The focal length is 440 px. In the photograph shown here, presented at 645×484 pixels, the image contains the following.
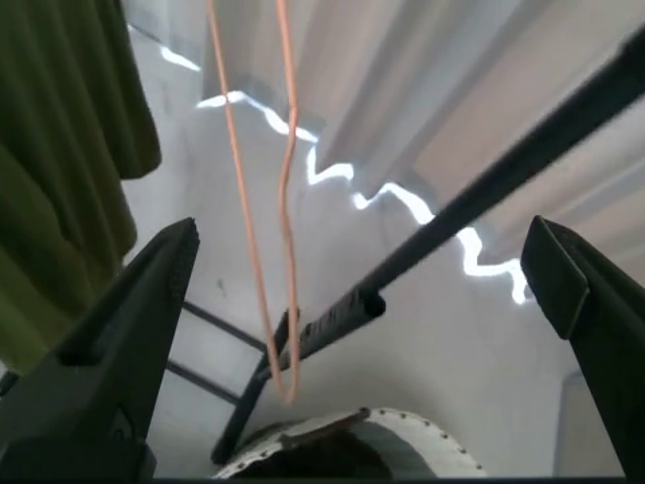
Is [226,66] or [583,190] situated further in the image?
[226,66]

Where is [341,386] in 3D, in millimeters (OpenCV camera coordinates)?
(51, 383, 1154)

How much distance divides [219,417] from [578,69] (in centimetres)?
107.5

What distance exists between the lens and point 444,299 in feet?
4.431

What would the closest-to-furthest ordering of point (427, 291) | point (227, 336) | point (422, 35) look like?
point (422, 35) < point (227, 336) < point (427, 291)

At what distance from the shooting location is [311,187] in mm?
1351

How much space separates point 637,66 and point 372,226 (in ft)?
3.936

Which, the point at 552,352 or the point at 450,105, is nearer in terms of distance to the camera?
the point at 450,105

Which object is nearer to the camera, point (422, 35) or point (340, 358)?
point (422, 35)

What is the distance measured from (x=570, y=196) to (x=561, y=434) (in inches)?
28.67

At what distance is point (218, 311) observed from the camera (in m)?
1.129

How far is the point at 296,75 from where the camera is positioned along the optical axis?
1.213 meters

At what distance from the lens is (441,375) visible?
125.1 cm

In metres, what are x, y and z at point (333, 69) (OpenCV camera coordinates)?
(0.030, -0.453, 1.136)

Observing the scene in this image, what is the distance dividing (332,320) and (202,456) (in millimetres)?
672

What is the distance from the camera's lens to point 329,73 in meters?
1.152

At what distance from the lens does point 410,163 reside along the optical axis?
1.252 m

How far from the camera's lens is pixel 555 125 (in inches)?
8.21

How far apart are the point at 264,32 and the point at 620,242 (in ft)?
3.559

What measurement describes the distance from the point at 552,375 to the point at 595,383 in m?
1.430

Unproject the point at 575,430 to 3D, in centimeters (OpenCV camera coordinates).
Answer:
(74.0, 55.2, 124.9)

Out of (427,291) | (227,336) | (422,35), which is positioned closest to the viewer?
(422,35)

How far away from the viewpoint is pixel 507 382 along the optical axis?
1307 millimetres
